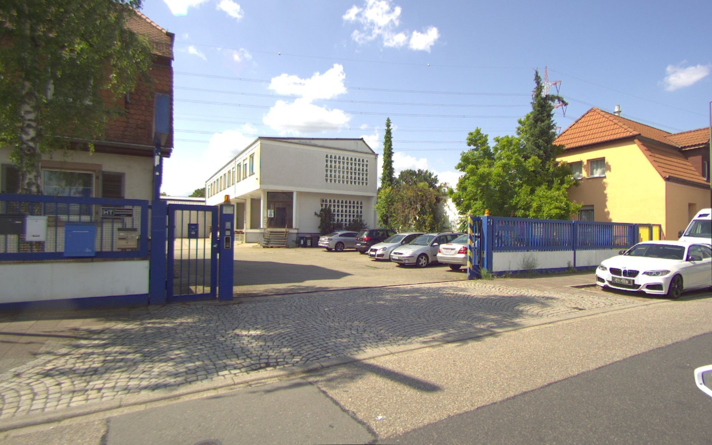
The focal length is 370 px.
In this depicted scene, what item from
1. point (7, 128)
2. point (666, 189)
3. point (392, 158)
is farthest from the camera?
point (392, 158)

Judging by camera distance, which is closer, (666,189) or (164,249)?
(164,249)

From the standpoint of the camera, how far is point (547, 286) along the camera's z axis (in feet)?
32.5

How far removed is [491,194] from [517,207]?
140 cm

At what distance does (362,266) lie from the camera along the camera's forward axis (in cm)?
1630

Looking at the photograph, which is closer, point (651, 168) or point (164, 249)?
point (164, 249)

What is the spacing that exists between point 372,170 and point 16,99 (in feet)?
96.1

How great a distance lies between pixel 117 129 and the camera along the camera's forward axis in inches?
402

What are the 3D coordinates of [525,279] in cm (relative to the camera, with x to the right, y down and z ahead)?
(494, 155, 1085)

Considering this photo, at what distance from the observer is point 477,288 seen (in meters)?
9.39

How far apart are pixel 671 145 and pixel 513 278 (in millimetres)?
17387

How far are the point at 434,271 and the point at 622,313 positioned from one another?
6980 millimetres

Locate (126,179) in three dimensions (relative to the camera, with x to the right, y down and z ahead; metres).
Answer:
(-6.70, -1.26, 10.54)

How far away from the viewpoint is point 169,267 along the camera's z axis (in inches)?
290

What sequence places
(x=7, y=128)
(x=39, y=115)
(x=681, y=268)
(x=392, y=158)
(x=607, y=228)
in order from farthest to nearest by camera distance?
(x=392, y=158)
(x=607, y=228)
(x=681, y=268)
(x=39, y=115)
(x=7, y=128)

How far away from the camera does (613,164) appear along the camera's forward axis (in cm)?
1925

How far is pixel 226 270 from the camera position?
7.64 meters

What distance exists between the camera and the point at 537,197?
57.8 feet

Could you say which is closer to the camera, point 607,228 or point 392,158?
point 607,228

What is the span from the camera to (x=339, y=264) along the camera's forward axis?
16722mm

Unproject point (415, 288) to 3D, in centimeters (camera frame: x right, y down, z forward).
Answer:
(143, 154, 918)

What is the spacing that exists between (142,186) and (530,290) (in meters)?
11.1

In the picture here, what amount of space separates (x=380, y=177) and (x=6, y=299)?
1110 inches
